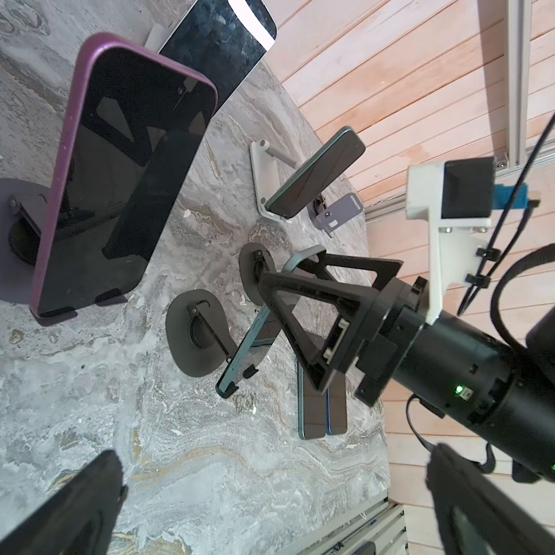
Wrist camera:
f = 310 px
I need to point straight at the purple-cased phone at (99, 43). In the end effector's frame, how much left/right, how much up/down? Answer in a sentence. To center the purple-cased phone at (99, 43) on the tool axis, the gripper moves 0.060 m left and 0.110 m up.
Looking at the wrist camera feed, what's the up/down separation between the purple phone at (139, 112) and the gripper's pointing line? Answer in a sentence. Looking through the wrist camera, the vertical separation between the gripper's forward line and the purple phone at (139, 112) is 0.090 m up.
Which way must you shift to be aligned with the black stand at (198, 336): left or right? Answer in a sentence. The black stand at (198, 336) lies to the gripper's left.
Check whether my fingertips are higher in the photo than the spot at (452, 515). Yes.
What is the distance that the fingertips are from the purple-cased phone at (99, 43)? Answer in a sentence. Right now, the purple-cased phone at (99, 43) is 0.146 m from the gripper tips.
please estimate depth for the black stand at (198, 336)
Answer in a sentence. The z-distance from the camera to the black stand at (198, 336) is 0.319 m.
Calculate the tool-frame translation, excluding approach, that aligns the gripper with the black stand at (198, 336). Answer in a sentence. Aligning the claw with the black stand at (198, 336) in the gripper's own frame takes 0.075 m left and 0.098 m down.
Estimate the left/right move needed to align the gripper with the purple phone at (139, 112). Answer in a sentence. Measured sideways from the fingers, the position of the purple phone at (139, 112) is 0.057 m left.
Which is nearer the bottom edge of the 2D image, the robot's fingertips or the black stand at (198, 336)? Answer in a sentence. The robot's fingertips are closer to the bottom edge than the black stand at (198, 336).
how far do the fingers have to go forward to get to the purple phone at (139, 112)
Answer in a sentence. The axial distance from the jaws to the purple phone at (139, 112) is 0.095 m.
